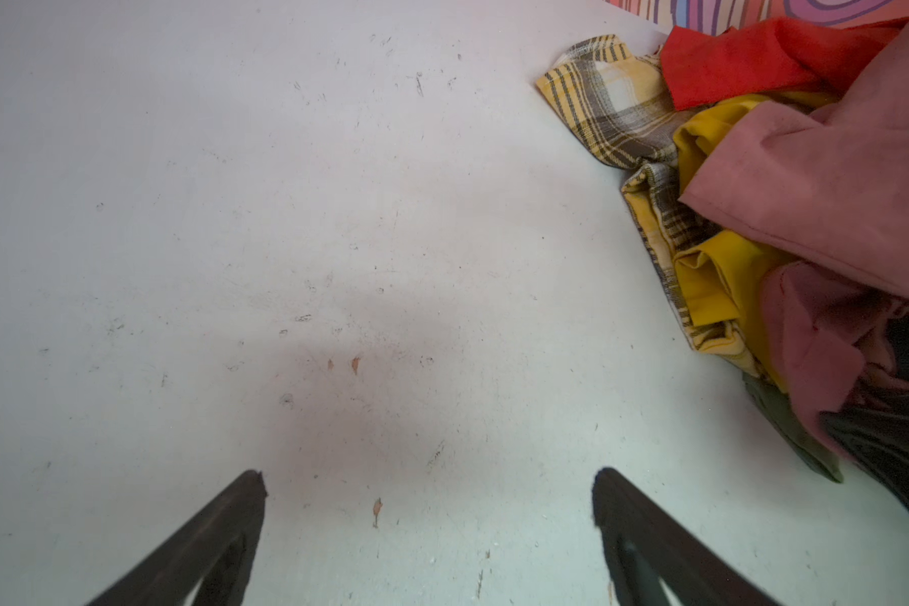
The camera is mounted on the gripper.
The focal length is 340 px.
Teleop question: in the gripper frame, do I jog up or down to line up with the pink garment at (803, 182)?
Up
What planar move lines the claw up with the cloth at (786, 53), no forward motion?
26 cm to the right / 13 cm up
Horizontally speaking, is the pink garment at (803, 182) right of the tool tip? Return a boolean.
True
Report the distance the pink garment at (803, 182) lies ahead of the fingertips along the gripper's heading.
15 cm
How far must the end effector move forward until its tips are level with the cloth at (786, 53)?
23 cm
